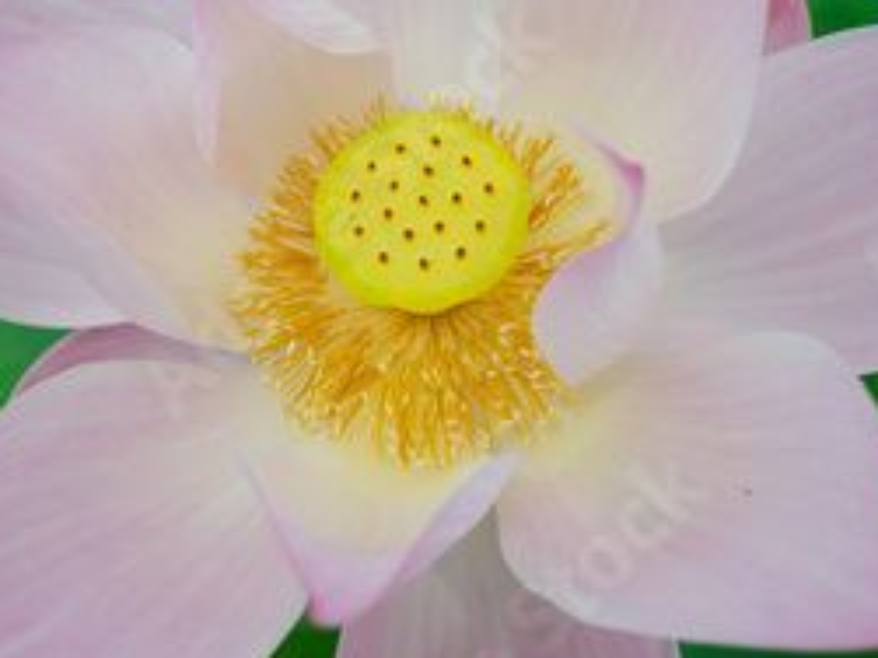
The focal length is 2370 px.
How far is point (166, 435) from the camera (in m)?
0.372
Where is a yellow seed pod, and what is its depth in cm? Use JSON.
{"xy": [421, 211], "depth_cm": 37.9}
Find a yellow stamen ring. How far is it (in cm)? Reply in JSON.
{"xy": [400, 344], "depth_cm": 39.8}
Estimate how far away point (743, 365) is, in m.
0.353
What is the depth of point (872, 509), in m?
0.327
